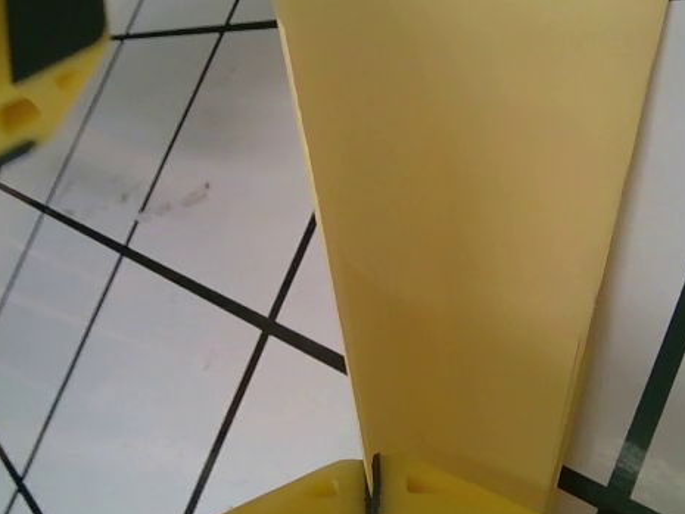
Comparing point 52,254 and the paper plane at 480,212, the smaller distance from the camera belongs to the paper plane at 480,212.
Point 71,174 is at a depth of 300mm.
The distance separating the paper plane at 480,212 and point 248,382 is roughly 82mm.
